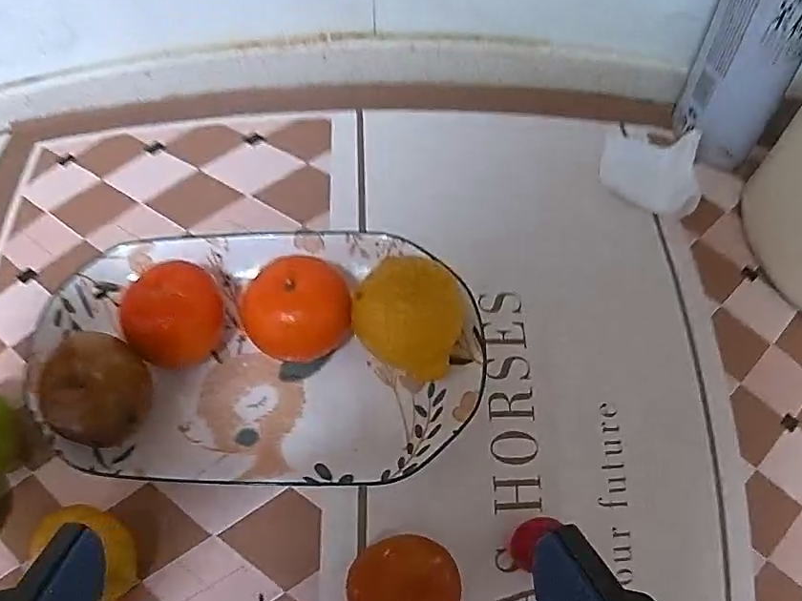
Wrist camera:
- crumpled tissue position in the image: (x=651, y=171)
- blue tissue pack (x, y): blue tissue pack not found
- pixel of the brown fruit: (x=94, y=387)
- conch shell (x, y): no conch shell in view
- leaf-patterned plate (x, y): (x=322, y=433)
- spray can in view: yes
